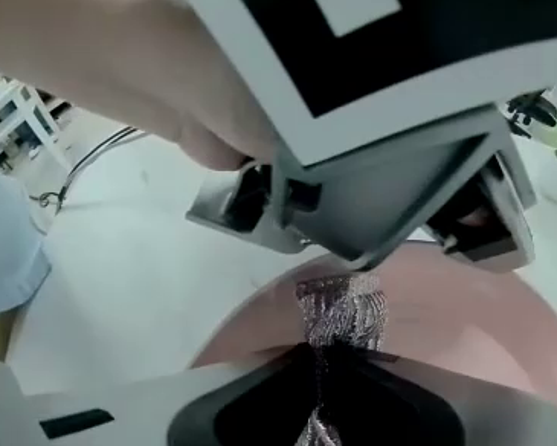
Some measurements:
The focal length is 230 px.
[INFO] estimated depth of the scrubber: 8.6 cm
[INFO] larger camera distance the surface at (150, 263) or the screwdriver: no screwdriver visible
